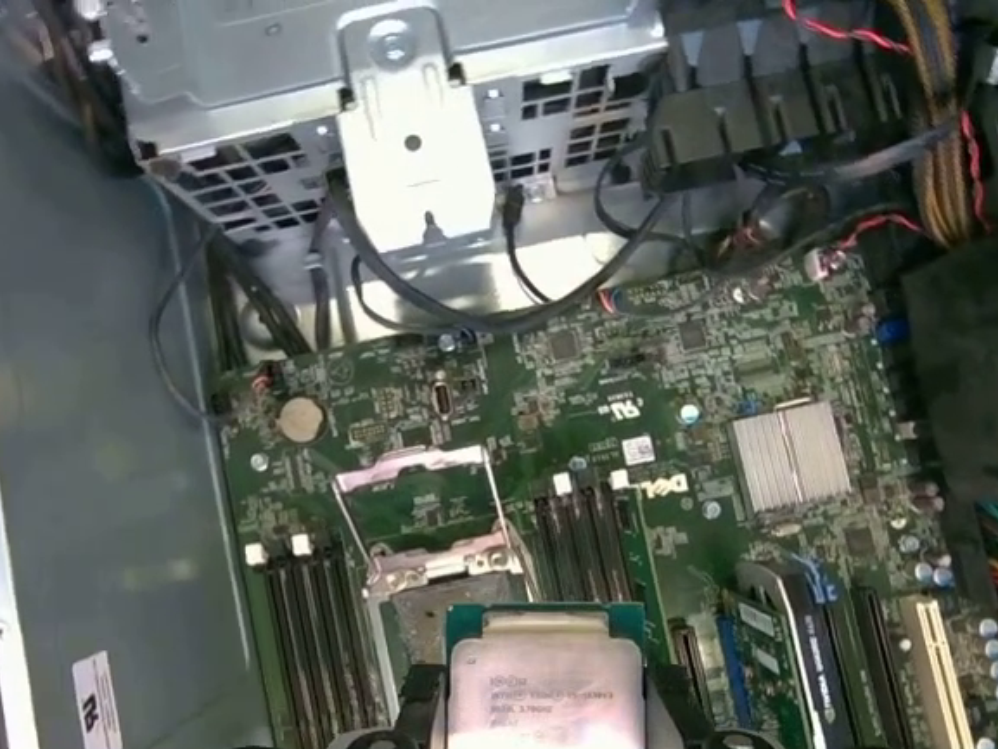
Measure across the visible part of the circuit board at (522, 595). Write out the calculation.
Physical span ≈ 30.6 cm
Edge pixels: (258, 644), (934, 519)
Span in the image = √((934 − 258)² + (644 − 519)²) = 687 px
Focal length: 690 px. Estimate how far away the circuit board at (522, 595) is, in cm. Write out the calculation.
Depth = focal length × physical span / span in the image = 690 × 30.6 / 687 = 30.7 cm
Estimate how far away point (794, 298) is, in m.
0.31
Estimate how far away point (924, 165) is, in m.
0.25
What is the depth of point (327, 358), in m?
0.32
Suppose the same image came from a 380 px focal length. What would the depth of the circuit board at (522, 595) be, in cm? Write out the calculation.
Depth = focal length × physical span / span in the image = 380 × 30.6 / 687 = 16.9 cm
